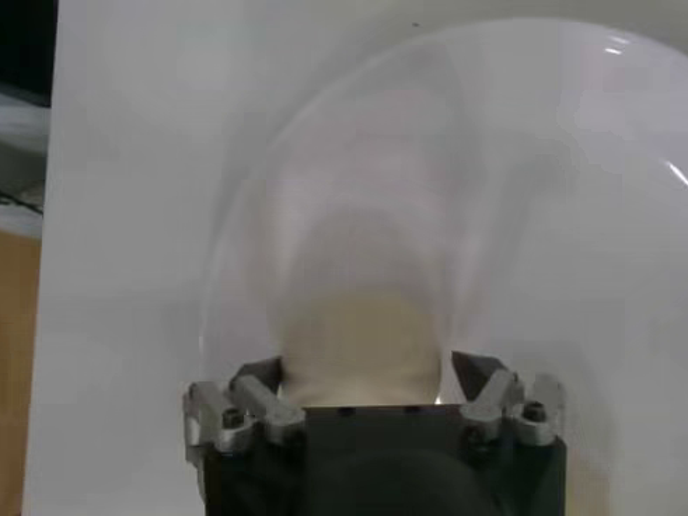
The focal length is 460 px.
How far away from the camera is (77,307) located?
0.256 metres

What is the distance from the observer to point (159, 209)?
256 millimetres

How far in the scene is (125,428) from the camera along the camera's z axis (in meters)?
0.250

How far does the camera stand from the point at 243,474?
13.3cm

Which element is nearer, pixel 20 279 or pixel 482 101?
pixel 482 101

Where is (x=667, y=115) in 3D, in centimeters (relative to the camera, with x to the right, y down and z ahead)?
(16.2, -7.1, 22.5)

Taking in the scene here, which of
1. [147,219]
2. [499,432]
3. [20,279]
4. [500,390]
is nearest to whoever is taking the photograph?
[499,432]

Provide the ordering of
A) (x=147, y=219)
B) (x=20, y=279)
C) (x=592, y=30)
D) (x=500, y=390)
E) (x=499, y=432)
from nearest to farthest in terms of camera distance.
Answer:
(x=499, y=432), (x=500, y=390), (x=592, y=30), (x=147, y=219), (x=20, y=279)

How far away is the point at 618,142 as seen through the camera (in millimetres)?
232

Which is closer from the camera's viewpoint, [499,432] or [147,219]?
[499,432]

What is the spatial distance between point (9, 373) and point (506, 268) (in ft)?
3.624

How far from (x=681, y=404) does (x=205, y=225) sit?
269 millimetres

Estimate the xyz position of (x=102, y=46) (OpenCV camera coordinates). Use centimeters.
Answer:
(-13.5, -11.8, 26.3)

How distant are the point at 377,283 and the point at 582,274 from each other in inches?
4.22

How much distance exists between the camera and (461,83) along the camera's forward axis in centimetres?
23.1

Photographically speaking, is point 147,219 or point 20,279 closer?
point 147,219

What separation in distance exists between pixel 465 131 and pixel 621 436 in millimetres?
178

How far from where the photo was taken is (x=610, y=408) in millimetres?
233

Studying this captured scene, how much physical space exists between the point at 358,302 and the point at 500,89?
0.433 feet

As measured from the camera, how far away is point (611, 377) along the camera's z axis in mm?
234

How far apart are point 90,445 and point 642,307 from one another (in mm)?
303

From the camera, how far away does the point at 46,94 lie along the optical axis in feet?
2.431

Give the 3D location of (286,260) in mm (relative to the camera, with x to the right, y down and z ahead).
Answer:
(-29, 1, 238)
